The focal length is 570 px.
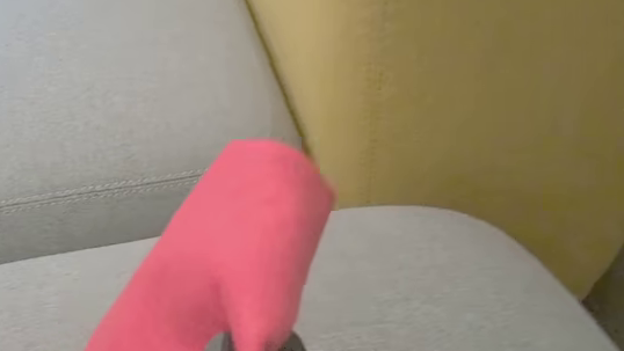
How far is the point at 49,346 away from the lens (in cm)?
27.7

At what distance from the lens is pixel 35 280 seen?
334mm

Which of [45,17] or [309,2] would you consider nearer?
[309,2]

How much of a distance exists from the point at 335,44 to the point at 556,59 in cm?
15.4

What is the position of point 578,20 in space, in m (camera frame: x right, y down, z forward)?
(0.174, -0.099, 0.426)

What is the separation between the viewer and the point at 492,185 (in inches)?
19.32

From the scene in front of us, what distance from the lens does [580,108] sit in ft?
1.534

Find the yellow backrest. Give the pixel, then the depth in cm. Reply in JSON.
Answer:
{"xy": [491, 14], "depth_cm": 41.1}

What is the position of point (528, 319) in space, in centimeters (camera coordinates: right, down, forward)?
(11.5, 7.6, 30.7)

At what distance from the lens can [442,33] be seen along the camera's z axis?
41.5 centimetres

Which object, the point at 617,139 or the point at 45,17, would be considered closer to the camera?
the point at 617,139

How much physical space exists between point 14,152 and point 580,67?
44.6 centimetres

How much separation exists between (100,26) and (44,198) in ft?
0.885

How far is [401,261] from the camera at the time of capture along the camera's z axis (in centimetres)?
35.0

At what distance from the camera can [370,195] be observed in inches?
19.49

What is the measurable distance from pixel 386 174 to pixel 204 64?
0.236m

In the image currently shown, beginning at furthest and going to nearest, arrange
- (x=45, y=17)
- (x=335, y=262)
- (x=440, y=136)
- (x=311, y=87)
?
1. (x=45, y=17)
2. (x=311, y=87)
3. (x=440, y=136)
4. (x=335, y=262)

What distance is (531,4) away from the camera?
411 mm
